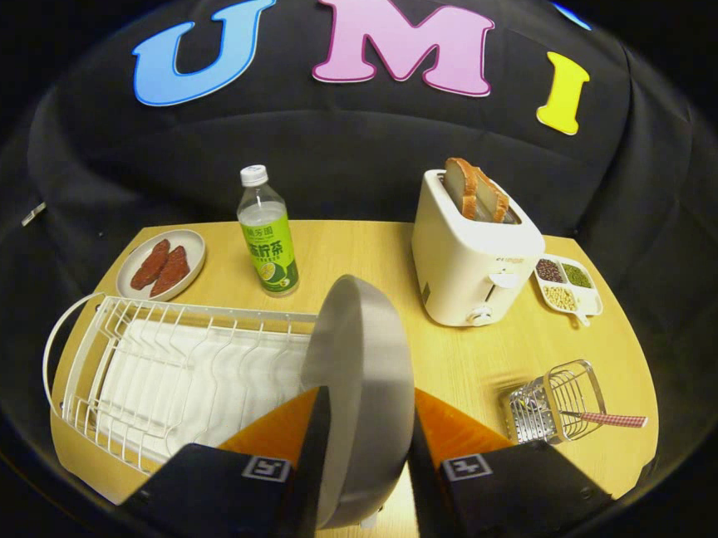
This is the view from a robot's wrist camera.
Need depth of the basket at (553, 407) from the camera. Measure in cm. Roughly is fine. 17 cm
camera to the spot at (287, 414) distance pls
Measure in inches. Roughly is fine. 4 in
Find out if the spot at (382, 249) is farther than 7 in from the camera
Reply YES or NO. YES
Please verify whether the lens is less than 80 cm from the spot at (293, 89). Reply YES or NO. YES
